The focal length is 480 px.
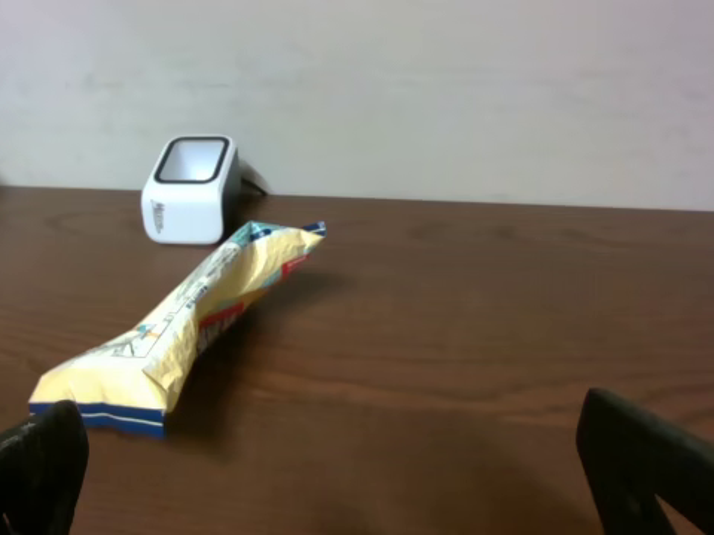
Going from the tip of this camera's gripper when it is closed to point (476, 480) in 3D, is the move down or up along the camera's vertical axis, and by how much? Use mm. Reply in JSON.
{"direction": "down", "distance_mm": 83}

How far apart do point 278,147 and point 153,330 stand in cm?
34.5

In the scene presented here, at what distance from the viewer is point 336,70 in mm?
532

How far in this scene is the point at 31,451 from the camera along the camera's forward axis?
74mm

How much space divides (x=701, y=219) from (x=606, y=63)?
206 millimetres

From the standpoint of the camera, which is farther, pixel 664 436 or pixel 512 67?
pixel 512 67

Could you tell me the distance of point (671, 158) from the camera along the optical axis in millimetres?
544

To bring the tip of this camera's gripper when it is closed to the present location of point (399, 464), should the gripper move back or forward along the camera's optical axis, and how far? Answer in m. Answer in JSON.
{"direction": "forward", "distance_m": 0.185}

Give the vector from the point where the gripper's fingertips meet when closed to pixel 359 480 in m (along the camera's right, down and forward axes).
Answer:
(0.008, 0.085, 0.175)

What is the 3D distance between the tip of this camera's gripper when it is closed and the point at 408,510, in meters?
0.19

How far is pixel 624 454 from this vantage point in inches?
3.30

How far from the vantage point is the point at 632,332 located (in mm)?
383

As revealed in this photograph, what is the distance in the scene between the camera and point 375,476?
27.3 centimetres

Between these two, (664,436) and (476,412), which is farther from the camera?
(476,412)

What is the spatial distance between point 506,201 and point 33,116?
61.4 cm

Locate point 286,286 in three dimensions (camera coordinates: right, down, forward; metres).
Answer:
(-0.065, 0.017, 0.439)

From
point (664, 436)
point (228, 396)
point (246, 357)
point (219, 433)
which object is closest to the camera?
point (664, 436)

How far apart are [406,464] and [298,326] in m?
0.15

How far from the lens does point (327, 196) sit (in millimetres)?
611

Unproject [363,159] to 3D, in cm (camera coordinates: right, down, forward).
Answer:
(0.7, -13.0, 58.2)

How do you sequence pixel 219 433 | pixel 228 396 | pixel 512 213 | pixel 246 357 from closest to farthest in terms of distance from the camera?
pixel 219 433 < pixel 228 396 < pixel 246 357 < pixel 512 213

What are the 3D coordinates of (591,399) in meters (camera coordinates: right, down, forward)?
(0.045, 0.025, 0.095)

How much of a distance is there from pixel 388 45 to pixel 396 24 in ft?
0.07

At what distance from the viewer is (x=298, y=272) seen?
1.499 feet

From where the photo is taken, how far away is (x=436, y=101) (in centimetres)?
53.9

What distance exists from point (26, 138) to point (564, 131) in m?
0.68

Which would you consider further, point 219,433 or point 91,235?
point 91,235
